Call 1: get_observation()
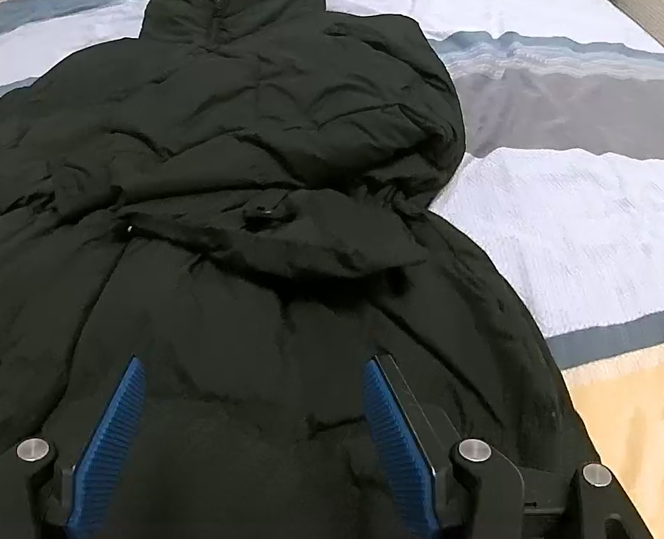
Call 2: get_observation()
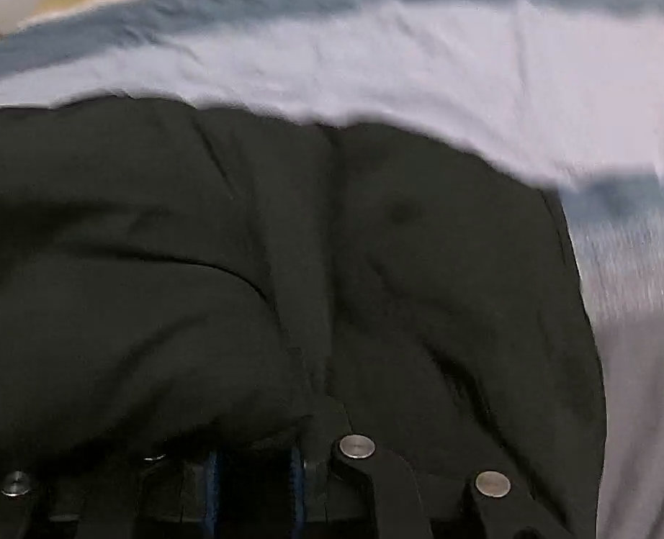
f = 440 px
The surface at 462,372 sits 147 millimetres from the camera.
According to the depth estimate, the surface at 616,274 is 233 millimetres from the camera.
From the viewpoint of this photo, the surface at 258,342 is 103 millimetres away.
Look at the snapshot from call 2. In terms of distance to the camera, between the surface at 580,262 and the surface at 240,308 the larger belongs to the surface at 580,262.
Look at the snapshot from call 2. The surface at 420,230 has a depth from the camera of 176 millimetres.
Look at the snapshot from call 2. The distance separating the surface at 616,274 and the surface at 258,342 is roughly 234 millimetres.
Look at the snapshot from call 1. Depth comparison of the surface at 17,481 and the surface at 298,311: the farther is the surface at 298,311.
